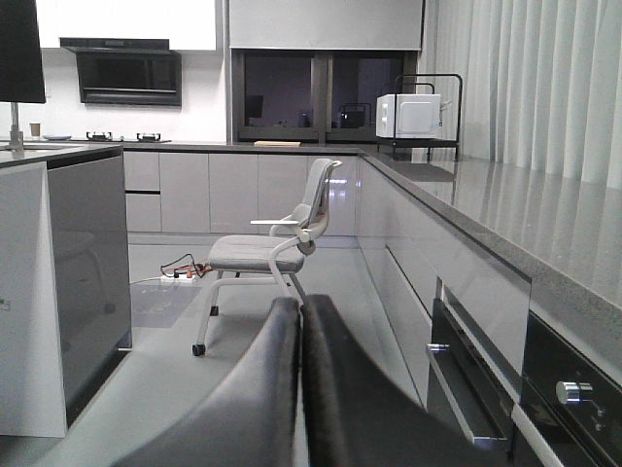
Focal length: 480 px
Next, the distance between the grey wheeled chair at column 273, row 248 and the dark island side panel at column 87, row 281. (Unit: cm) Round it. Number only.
77
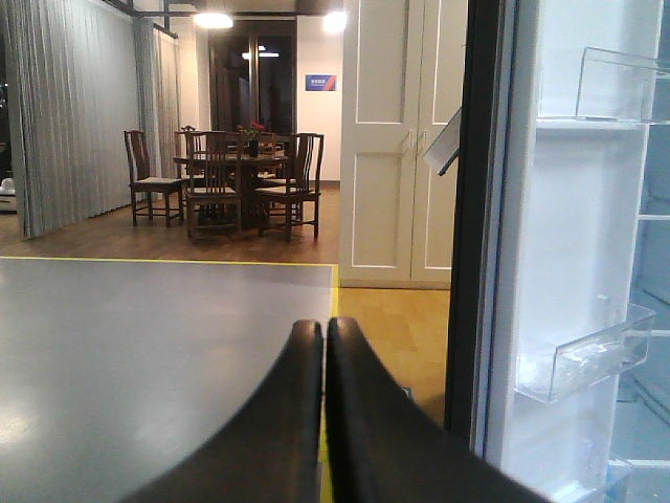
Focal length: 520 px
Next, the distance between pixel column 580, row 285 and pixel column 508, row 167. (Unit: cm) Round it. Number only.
29
